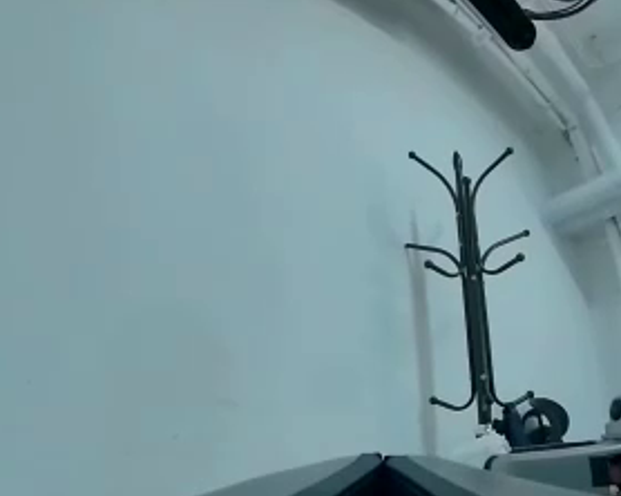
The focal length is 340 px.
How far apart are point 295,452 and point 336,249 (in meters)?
0.488

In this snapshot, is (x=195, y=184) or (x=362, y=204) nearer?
(x=195, y=184)

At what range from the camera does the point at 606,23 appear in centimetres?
155.2

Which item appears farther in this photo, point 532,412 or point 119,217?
point 532,412

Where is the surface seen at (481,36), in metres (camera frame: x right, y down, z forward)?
(0.797, -1.101, 1.442)

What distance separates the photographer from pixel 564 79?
1.531 metres

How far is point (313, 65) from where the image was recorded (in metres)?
1.109

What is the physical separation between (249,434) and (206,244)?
1.278 ft

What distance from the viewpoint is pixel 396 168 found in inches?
43.46

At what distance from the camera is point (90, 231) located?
0.620 metres

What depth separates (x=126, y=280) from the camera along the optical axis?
617 mm

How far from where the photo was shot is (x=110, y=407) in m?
0.519

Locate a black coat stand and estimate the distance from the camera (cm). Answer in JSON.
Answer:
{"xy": [465, 287], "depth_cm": 77.2}

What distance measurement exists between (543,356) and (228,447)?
1.263m

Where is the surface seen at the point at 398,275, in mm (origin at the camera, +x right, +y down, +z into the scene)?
(246, 76, 922)

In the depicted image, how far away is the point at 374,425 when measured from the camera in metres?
0.706

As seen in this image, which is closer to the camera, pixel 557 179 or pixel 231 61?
pixel 231 61

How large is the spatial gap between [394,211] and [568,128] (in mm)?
1718
